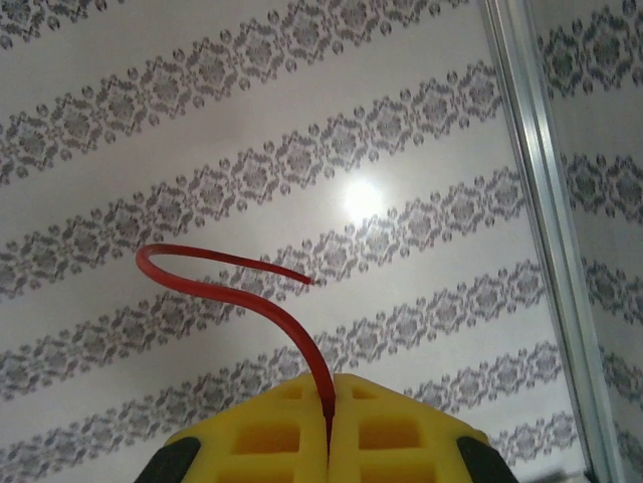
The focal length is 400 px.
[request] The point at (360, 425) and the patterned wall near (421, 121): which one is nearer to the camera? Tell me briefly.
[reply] The point at (360, 425).
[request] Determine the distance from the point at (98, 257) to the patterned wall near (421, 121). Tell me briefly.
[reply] Roughly 44.8 centimeters.
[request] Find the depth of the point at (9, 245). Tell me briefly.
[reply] Somewhere near 50.3 centimeters.
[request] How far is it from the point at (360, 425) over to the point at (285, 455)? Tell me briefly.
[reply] I'd say 1.6 centimeters.
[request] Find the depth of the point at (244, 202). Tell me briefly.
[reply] It's 50.6 centimeters away.
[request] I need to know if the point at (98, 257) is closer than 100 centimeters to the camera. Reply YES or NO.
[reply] YES
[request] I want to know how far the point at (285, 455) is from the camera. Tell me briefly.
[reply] About 6.1 centimeters from the camera.
